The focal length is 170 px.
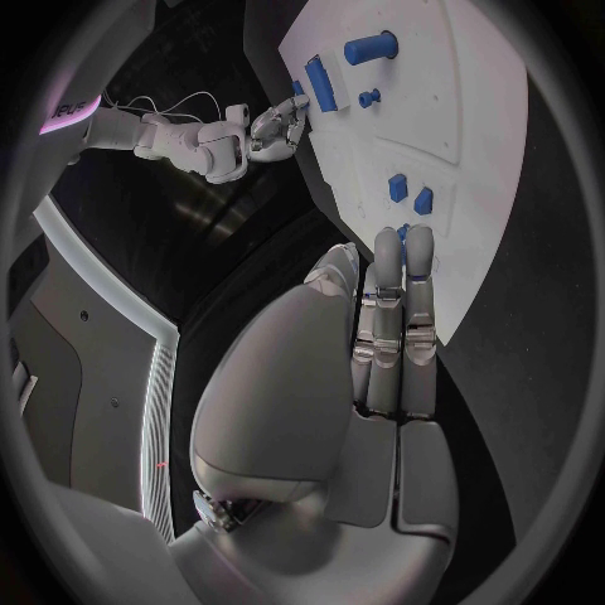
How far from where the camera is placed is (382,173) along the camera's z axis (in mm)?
180

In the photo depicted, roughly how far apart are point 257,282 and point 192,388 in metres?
0.760

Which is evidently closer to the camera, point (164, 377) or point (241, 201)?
point (241, 201)

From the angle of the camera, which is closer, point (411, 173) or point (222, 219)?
point (411, 173)

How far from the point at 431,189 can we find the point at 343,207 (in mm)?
283

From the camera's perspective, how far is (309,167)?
0.464 m

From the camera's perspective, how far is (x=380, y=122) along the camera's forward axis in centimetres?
13.1

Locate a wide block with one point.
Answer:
(322,85)

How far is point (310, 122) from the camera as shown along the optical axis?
272 millimetres

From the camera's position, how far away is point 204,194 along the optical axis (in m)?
0.810

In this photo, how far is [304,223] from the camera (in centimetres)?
97.5

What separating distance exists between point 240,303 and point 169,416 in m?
1.028

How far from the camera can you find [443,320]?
0.677 ft

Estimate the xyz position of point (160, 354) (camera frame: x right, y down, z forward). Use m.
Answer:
(-1.235, 0.348, 1.146)

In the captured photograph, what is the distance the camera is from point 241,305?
98.1cm

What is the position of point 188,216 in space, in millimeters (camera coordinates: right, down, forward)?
(-708, -435, 855)

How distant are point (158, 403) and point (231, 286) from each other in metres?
1.019

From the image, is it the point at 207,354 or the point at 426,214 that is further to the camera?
the point at 207,354
